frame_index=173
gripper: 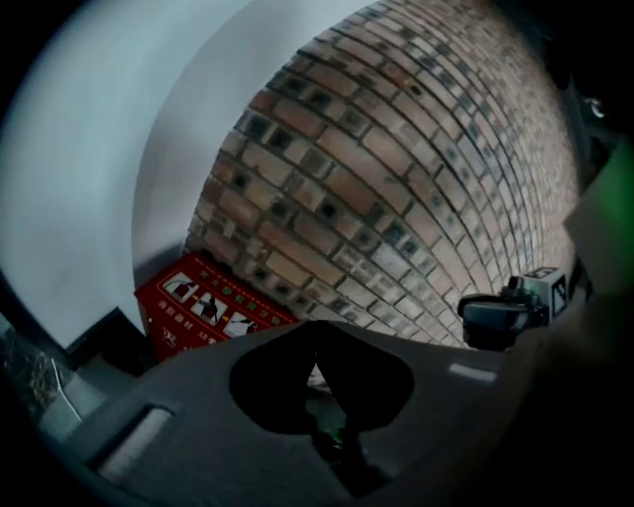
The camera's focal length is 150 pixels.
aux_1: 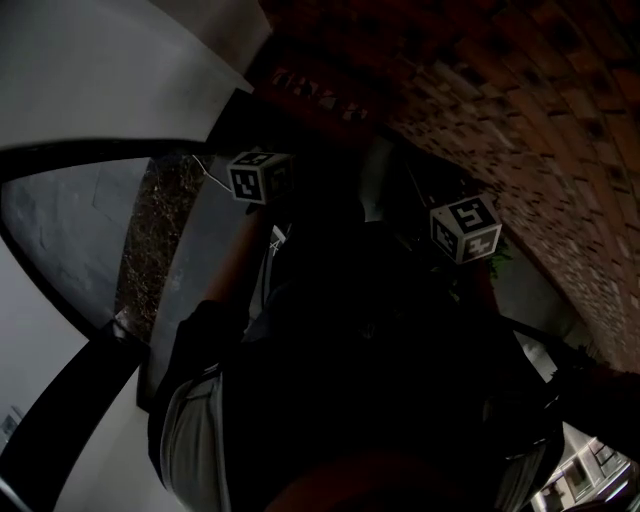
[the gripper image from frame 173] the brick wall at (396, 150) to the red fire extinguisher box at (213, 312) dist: 20.6 inches
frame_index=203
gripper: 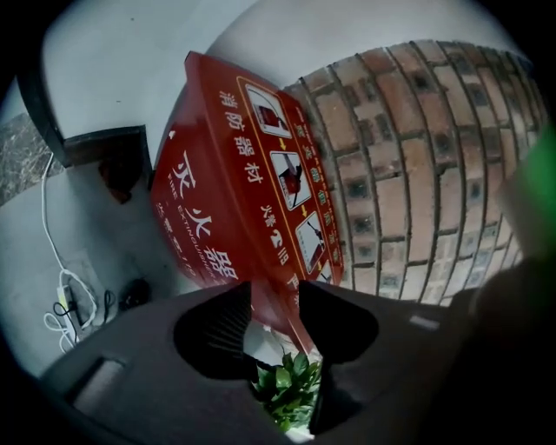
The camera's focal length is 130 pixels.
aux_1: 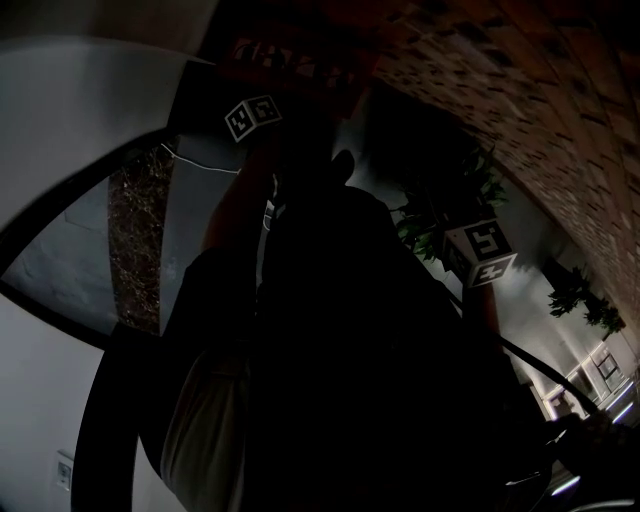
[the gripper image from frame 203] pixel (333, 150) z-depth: 8.7 inches
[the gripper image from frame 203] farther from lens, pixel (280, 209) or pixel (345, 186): Pixel (345, 186)
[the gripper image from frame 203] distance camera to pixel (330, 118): 7.9 inches
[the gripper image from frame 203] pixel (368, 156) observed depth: 7.6 inches
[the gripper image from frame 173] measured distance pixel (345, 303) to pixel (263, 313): 8.8 inches
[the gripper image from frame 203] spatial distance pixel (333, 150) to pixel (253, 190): 8.0 inches
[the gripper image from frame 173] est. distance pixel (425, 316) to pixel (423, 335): 4.5 inches
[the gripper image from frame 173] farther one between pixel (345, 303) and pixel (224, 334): Pixel (345, 303)
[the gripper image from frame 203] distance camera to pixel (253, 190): 4.0 inches
